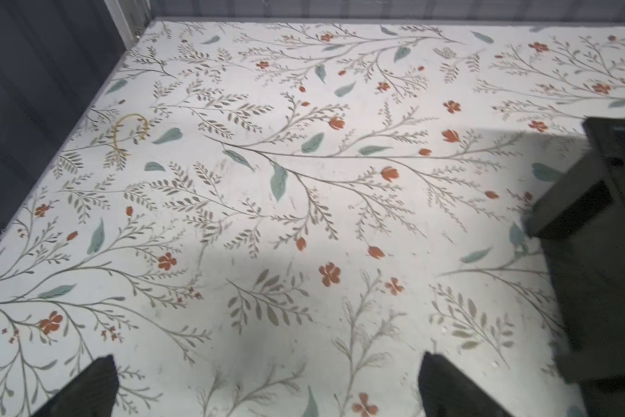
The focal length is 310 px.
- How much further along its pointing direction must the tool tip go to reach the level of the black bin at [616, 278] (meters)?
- Around 0.063 m to go.
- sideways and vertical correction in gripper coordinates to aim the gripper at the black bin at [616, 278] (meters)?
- Shift 0.184 m right and 0.021 m down.
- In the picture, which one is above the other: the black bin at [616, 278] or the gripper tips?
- In the picture, the black bin at [616, 278] is above the gripper tips.
